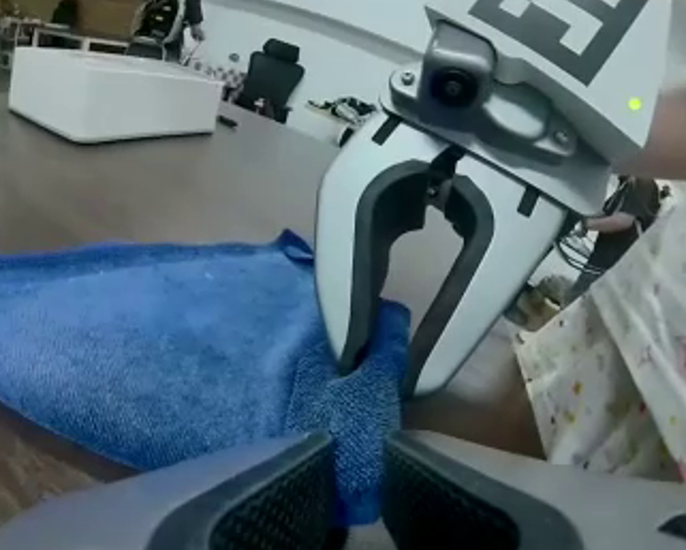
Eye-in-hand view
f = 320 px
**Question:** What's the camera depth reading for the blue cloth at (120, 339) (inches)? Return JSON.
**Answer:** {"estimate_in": 5.0}

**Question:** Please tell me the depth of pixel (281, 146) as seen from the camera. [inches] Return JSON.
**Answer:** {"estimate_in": 22.9}

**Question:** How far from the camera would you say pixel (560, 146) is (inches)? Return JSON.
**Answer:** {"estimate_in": 4.1}

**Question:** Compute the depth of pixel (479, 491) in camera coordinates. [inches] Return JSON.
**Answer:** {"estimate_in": 2.7}

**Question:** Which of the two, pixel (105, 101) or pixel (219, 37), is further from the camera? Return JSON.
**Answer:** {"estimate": "pixel (219, 37)"}

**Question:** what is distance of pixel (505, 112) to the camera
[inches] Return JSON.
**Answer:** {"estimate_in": 4.2}

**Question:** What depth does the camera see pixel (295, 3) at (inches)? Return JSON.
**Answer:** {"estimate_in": 90.4}

